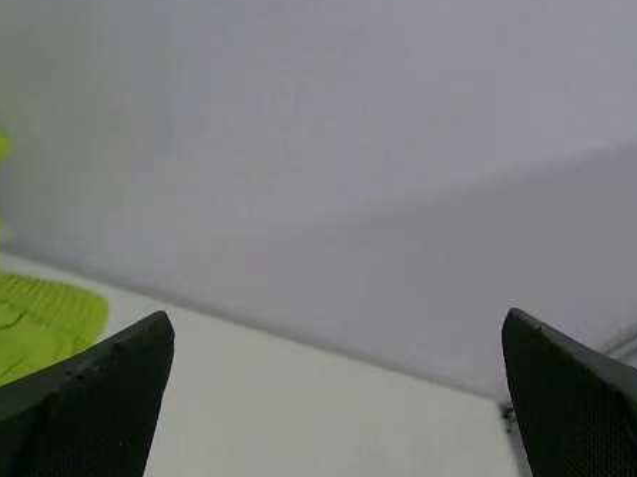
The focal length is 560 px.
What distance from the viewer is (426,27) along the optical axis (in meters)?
0.505

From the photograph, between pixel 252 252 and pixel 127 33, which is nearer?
pixel 127 33

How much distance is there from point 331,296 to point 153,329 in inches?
25.49

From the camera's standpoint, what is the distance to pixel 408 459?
2.618ft

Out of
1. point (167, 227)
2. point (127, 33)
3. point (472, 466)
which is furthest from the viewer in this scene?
point (472, 466)

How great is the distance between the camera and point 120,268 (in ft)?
2.306

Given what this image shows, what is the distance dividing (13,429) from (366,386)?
0.798 metres

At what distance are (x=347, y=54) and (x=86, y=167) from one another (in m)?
0.292

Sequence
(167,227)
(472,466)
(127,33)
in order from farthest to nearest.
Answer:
1. (472,466)
2. (167,227)
3. (127,33)

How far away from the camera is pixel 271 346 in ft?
2.574

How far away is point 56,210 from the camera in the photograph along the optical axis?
62.6 cm

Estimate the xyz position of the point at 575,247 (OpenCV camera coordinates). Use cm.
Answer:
(35.0, 1.2, 74.5)

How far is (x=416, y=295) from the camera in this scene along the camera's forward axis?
793 millimetres

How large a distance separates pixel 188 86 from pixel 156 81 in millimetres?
30

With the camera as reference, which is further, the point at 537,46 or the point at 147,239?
the point at 147,239

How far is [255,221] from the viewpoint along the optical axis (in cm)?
66.1

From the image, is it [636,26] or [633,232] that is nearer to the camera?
[636,26]

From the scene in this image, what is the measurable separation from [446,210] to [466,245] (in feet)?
0.255

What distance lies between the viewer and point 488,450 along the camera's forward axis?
0.911 m

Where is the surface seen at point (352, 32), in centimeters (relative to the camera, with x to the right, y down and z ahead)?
(3.1, -18.5, 50.3)

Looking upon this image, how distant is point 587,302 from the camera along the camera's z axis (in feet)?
2.761

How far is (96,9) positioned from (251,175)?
21.7 centimetres

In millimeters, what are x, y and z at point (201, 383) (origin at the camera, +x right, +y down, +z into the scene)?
(-143, 178, 682)
